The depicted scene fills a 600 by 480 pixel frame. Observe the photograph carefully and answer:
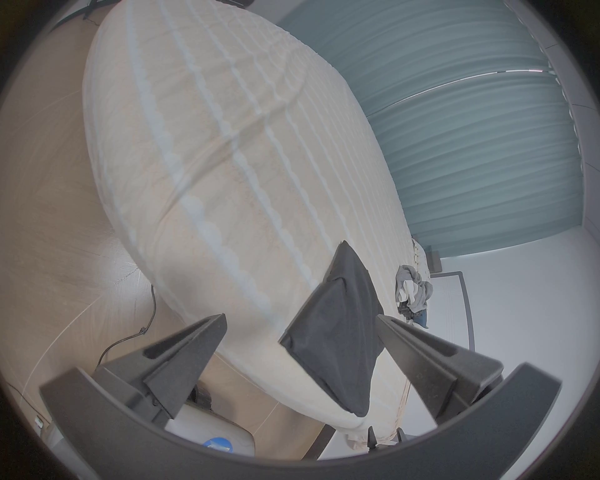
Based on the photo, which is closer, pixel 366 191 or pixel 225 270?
pixel 225 270

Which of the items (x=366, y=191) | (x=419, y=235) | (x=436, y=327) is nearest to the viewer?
(x=366, y=191)

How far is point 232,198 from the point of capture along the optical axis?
0.519 feet

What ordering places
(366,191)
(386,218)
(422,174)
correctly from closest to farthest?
(366,191)
(386,218)
(422,174)

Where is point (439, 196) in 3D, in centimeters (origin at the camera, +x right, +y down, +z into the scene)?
(137.7, -42.7, 125.2)

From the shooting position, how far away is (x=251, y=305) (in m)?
0.155

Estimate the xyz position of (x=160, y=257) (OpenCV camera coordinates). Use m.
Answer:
(-0.120, 0.015, 0.113)

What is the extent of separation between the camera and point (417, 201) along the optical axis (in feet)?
4.628

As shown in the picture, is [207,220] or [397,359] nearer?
[397,359]

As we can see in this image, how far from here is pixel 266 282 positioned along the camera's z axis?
171mm

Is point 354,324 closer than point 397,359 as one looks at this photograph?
No

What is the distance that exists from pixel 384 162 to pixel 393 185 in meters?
0.185

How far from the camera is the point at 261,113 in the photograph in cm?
20.5

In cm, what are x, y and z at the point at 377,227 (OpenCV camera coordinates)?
(26.3, -4.3, 51.4)

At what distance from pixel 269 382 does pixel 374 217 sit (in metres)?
0.517

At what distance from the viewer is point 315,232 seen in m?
0.251

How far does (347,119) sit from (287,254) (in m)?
0.660

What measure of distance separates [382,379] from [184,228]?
26.41 inches

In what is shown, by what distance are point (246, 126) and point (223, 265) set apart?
17.9cm

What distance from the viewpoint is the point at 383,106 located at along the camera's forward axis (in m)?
1.114

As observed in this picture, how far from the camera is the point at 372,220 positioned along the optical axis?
18.86 inches

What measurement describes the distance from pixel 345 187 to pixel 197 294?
0.363 m

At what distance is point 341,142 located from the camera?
41.9 centimetres
